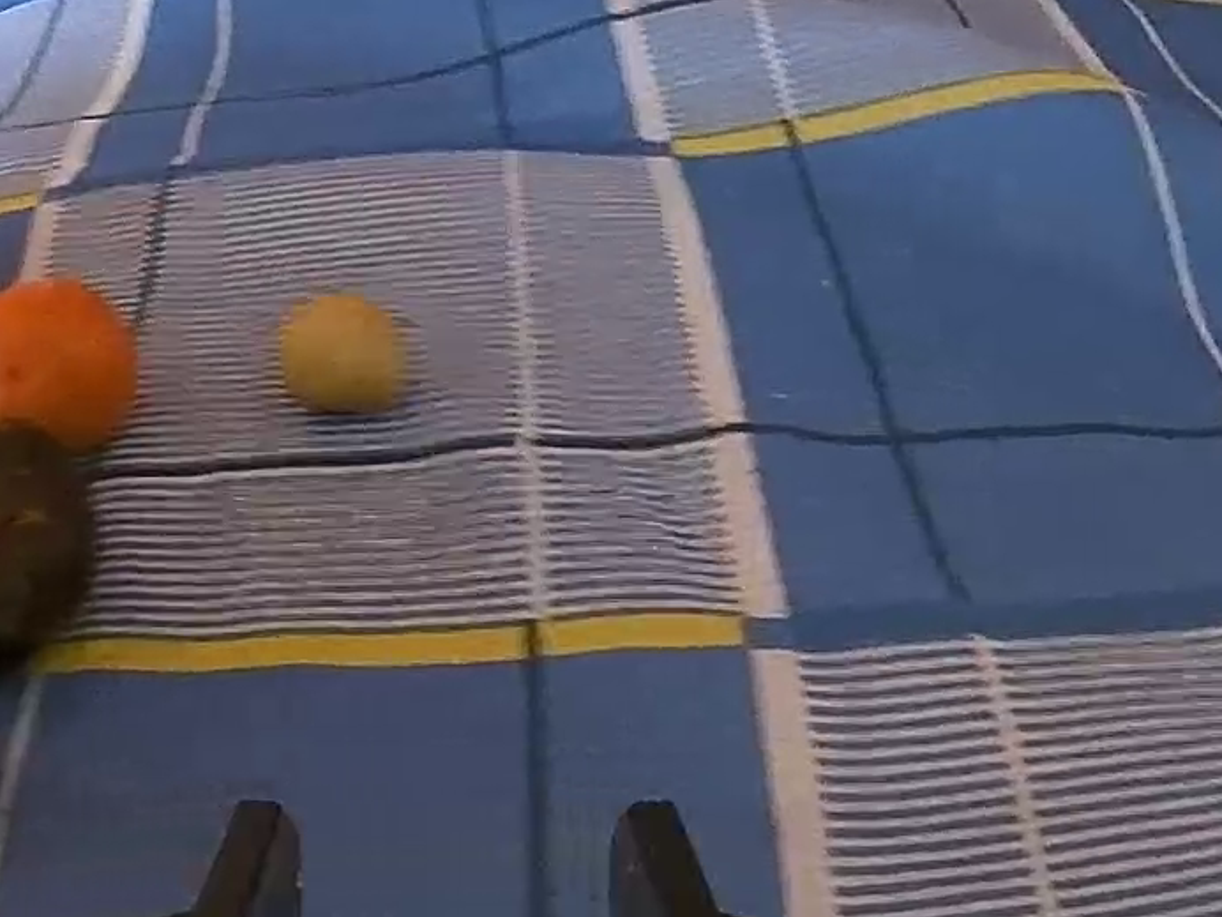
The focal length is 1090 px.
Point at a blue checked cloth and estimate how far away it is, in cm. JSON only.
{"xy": [1178, 539], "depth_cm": 18.0}
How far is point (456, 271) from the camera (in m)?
0.25
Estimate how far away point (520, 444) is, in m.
0.21
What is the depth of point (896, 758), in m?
0.16
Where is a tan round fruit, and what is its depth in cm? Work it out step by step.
Pixel: (345, 356)
Endpoints: (279, 352), (407, 352)
Apparent size = 407 − 279 = 128 px
True size ≈ 2.6 cm
Depth = focal length × true size ÷ apparent size = 1090 × 2.6 ÷ 128 = 22.1 cm
